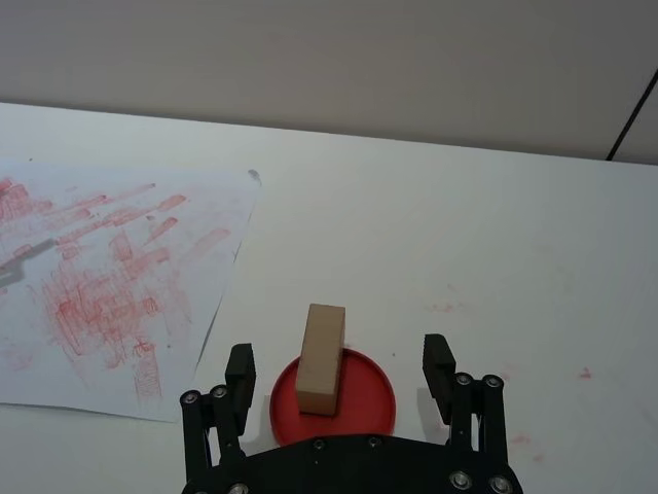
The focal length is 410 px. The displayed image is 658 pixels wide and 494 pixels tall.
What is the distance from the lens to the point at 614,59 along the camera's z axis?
28.8 cm

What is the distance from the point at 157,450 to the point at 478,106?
0.335 metres

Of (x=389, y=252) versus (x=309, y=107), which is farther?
(x=309, y=107)

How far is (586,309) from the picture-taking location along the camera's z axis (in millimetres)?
258

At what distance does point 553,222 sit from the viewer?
11.75 inches

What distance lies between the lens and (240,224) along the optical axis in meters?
0.306

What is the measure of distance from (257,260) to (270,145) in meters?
0.129

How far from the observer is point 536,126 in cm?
33.8

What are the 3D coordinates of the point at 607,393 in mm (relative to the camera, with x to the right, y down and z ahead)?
(156, 83, 226)

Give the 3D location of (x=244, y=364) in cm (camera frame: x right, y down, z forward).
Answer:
(-3.4, 4.7, 16.2)

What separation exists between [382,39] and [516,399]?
27.2cm

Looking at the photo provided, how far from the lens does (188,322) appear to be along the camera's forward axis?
0.837ft

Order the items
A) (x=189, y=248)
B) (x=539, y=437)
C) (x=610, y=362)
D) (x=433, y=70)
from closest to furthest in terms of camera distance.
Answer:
(x=539, y=437), (x=610, y=362), (x=189, y=248), (x=433, y=70)

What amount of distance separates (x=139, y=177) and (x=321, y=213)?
160 mm

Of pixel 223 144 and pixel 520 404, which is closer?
pixel 520 404

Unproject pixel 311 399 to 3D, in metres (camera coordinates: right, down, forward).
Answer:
(-0.009, 0.072, 0.192)

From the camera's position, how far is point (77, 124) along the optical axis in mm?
383

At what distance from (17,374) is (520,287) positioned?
0.315 meters

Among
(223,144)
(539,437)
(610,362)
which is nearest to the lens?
(539,437)

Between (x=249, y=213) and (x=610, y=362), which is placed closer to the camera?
(x=610, y=362)

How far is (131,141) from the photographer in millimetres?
370

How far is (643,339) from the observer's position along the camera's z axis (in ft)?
0.804

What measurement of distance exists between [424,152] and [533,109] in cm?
9.3
